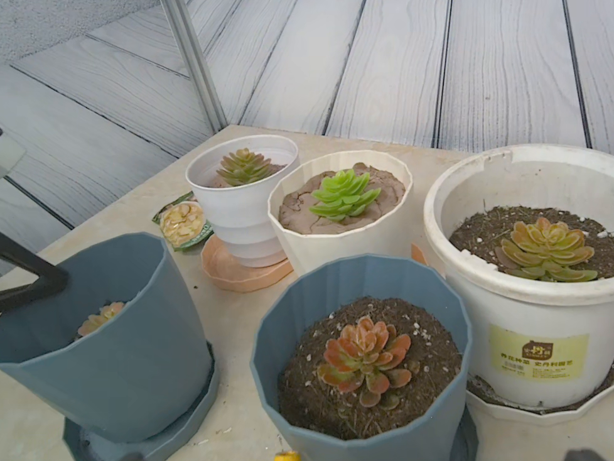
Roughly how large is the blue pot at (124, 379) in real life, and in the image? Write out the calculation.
Physical size ≈ 14.4 cm
Edges: (66, 288), (178, 417)
Size in pixels = √((178 - 66)² + (417 - 288)²) = 171 px
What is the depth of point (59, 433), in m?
0.385
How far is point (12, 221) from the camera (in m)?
0.654
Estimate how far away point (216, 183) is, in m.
0.487
